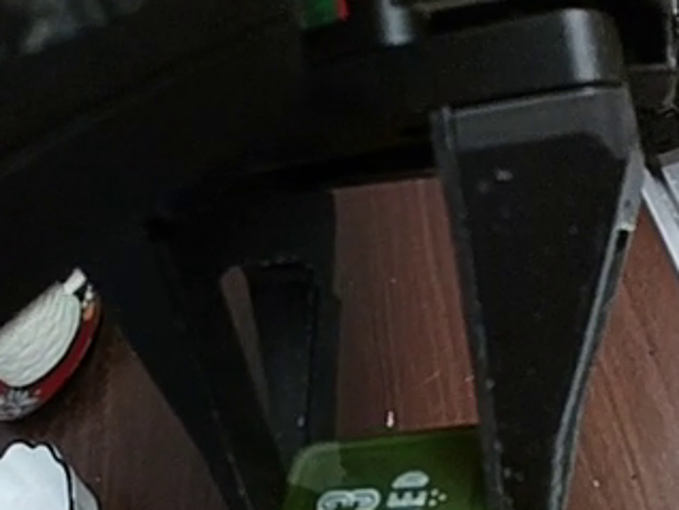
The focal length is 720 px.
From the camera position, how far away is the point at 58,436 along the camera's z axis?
0.522m

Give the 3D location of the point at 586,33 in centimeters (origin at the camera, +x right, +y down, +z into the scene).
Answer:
(2.7, -2.5, 7.4)

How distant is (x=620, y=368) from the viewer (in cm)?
36.2

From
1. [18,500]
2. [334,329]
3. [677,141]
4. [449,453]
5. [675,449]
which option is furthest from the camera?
[18,500]

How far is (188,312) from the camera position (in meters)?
0.107

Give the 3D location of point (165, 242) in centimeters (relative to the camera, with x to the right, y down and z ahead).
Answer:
(-2.6, -0.2, 10.4)

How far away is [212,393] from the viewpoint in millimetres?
109

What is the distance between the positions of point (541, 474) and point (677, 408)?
286 millimetres

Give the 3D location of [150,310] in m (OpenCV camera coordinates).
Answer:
(-0.029, 0.008, 0.107)

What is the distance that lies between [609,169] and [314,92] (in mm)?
37

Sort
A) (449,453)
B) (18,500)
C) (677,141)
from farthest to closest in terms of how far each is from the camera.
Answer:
(18,500) → (677,141) → (449,453)

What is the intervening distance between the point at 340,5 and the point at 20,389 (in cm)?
56.7

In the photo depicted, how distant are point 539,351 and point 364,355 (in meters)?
0.361

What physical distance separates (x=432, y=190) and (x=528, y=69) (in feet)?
1.416

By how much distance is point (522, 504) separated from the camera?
3.74 inches

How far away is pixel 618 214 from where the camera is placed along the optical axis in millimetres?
78

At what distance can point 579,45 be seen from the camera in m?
0.074

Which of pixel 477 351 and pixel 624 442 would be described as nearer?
pixel 477 351

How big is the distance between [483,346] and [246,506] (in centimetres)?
5.2

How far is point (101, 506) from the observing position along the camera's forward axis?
45.8 cm

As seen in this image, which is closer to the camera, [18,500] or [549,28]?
[549,28]

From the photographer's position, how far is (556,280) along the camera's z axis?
0.081 m

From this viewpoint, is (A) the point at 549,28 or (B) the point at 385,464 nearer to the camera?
(A) the point at 549,28
